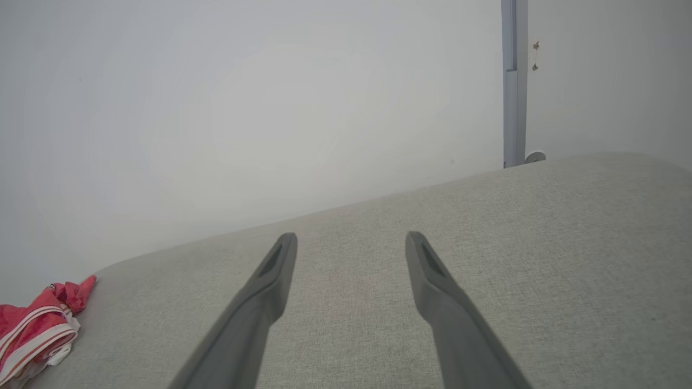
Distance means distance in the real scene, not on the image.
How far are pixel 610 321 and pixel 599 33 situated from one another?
50.4 cm

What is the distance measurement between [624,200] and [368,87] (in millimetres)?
391

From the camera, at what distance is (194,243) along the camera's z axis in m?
0.503

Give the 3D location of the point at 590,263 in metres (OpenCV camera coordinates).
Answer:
(0.208, 0.060, 0.218)

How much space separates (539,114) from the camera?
497 millimetres

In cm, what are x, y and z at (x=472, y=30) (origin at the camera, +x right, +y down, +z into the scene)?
(21.7, -27.7, 44.4)

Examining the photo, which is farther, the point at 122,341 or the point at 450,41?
the point at 450,41

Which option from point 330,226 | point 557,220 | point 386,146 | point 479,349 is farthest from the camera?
point 386,146

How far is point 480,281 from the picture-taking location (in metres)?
0.241

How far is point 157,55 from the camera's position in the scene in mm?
445

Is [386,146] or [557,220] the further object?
[386,146]

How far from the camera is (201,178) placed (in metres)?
0.576

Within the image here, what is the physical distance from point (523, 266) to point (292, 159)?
1.447 ft

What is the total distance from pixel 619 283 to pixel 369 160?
1.377 feet

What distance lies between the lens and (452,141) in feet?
1.740

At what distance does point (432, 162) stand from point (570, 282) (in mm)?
367

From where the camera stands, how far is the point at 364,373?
21.0cm

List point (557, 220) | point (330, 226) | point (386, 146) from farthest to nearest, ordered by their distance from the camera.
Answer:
point (386, 146) > point (330, 226) > point (557, 220)

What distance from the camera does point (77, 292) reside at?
1.397 ft

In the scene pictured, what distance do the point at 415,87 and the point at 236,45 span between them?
0.324m

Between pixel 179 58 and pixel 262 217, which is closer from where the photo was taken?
pixel 179 58

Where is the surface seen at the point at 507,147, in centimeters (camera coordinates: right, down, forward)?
(32.9, -9.1, 53.2)

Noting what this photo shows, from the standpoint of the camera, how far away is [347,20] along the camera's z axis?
43.9cm
